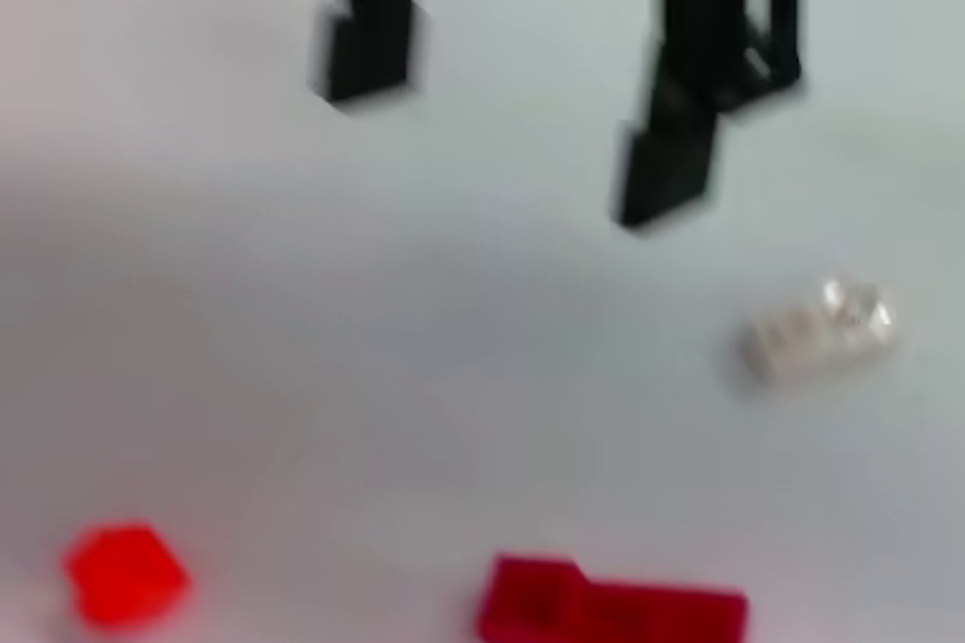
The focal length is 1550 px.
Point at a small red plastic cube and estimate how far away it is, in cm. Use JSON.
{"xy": [126, 577], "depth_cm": 28.4}
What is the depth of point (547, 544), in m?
0.314
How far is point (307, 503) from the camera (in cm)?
31.2
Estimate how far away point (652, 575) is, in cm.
31.3
